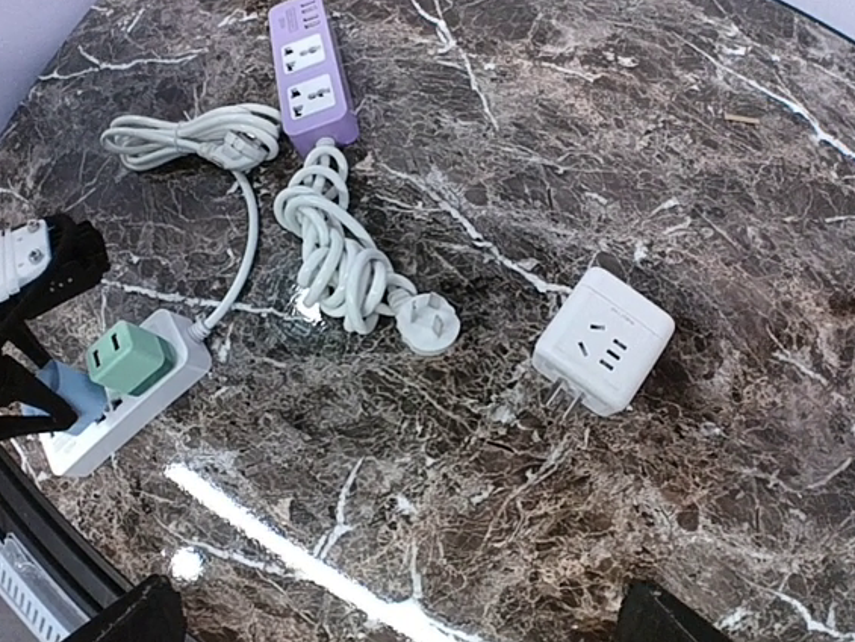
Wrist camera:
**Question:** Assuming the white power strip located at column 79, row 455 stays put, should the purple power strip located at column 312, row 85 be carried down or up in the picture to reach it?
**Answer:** down

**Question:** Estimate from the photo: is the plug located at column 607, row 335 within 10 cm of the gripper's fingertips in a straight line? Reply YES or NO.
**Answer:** NO.

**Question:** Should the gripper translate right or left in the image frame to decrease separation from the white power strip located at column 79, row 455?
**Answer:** left

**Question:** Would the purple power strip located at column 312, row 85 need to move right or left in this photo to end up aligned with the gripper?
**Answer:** right

